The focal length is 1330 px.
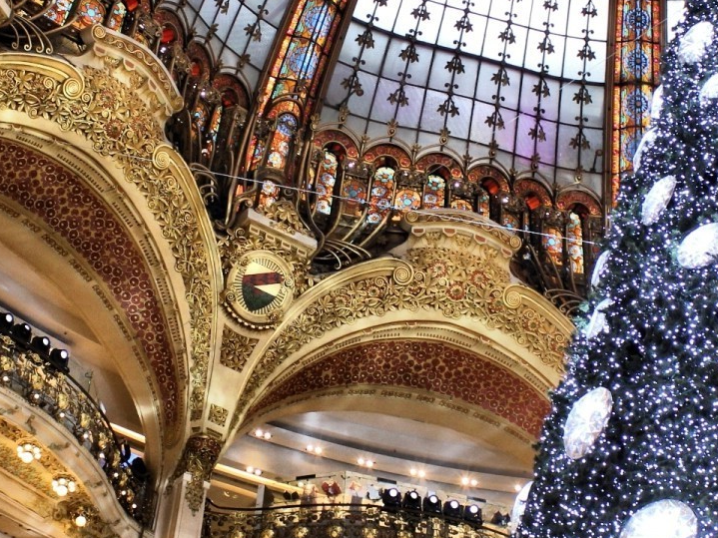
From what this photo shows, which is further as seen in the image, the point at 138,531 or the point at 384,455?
the point at 384,455

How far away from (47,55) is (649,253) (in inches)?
419

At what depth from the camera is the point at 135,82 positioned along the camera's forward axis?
18.0 metres

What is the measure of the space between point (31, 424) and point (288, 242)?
205 inches

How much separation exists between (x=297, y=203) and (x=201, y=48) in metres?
2.81

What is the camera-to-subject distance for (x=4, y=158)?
17866 millimetres

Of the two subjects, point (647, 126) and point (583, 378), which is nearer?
point (583, 378)

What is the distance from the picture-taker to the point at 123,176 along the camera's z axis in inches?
720

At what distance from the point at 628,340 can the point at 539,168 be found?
14472mm

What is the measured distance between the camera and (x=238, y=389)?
19530 mm

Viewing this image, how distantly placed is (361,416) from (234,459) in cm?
240

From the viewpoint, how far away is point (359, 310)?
20709 mm

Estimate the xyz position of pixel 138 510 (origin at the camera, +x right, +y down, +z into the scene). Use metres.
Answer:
(-3.03, 3.31, 18.29)

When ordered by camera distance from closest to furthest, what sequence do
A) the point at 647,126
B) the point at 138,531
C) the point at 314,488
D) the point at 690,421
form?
the point at 690,421
the point at 647,126
the point at 138,531
the point at 314,488

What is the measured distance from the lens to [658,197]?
28.8 feet

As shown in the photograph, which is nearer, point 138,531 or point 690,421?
point 690,421

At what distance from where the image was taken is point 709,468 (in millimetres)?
6975

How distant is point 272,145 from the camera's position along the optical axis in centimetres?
2069

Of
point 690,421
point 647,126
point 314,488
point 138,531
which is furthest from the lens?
point 314,488

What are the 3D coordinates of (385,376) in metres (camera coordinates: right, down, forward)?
(0.43, 1.76, 21.86)

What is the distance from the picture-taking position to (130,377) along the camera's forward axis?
772 inches

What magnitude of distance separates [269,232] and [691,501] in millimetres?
13378

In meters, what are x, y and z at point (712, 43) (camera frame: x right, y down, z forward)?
(2.54, -1.63, 9.53)
